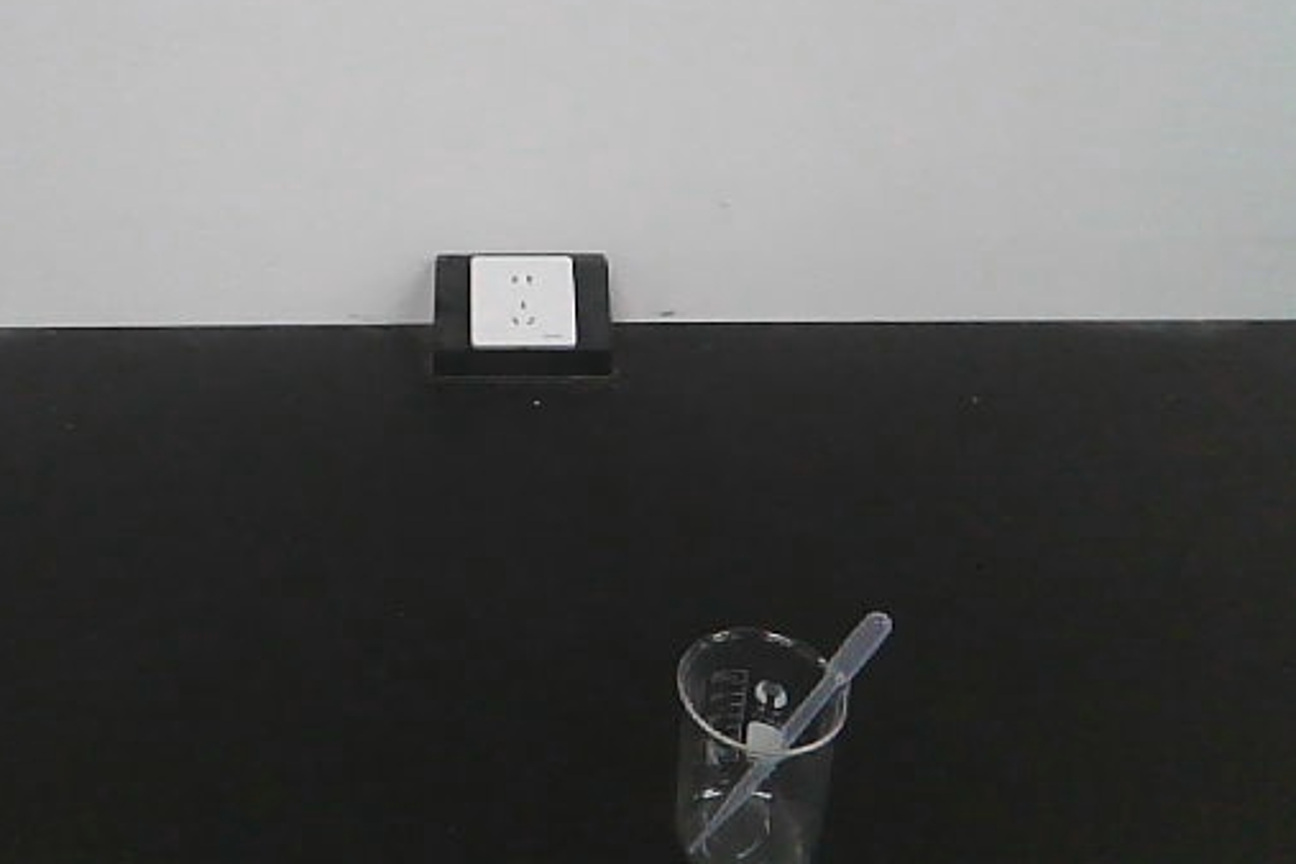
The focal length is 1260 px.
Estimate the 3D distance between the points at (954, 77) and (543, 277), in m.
0.374
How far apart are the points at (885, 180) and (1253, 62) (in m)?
0.303
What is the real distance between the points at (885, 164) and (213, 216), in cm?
56.6
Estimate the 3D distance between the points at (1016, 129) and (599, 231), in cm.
35.7
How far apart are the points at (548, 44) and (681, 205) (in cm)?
17.8
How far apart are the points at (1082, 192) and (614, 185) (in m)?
0.404
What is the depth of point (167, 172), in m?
1.037
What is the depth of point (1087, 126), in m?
1.050
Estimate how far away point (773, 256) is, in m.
1.083
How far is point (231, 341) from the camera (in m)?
1.092
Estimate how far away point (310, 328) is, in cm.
110.1
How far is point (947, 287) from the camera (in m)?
1.108
